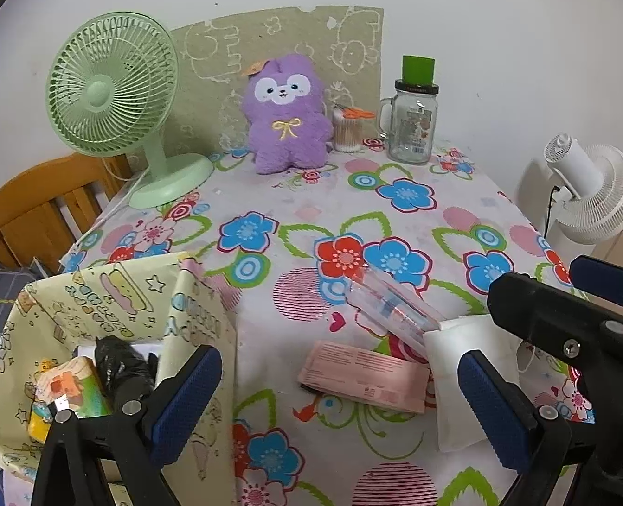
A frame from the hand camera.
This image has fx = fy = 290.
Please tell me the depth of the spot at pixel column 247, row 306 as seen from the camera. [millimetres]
about 253 millimetres
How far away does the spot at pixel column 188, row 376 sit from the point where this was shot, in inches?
about 3.4 inches
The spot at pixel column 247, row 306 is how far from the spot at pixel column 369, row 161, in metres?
about 0.327 metres
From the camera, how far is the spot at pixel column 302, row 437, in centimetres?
about 16.4 centimetres
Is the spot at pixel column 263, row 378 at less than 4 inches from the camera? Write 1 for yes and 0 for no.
0
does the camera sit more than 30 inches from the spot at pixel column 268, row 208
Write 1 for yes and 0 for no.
0
